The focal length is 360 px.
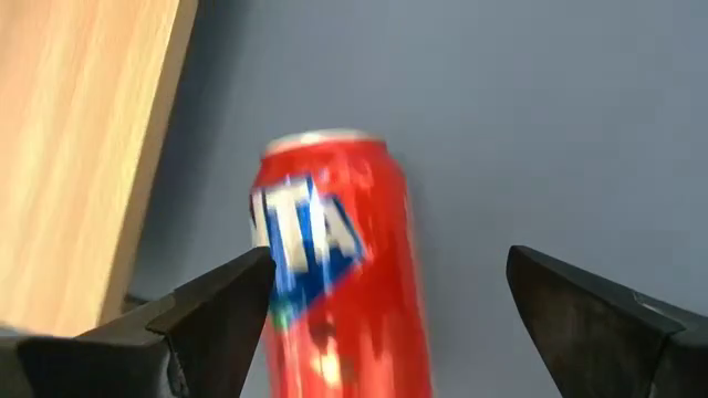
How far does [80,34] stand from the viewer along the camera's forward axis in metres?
0.135

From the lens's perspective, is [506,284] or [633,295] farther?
[506,284]

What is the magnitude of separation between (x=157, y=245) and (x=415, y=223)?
12.7 cm

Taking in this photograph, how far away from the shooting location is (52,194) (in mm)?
133

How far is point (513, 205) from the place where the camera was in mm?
163

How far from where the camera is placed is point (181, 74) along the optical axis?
0.179 meters

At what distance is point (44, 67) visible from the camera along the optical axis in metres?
0.135

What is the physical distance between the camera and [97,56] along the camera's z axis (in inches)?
5.31

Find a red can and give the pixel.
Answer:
(332, 254)

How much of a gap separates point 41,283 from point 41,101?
0.225ft

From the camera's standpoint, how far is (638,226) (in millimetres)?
158

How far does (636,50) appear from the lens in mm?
162

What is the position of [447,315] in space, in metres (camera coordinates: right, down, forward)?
(0.041, 0.052, 0.164)

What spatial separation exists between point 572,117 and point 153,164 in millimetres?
182

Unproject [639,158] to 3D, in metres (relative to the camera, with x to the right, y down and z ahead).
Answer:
(0.127, -0.020, 0.159)

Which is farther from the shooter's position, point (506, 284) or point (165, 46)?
point (506, 284)

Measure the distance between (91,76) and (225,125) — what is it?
5.6 centimetres

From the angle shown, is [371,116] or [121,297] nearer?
[121,297]
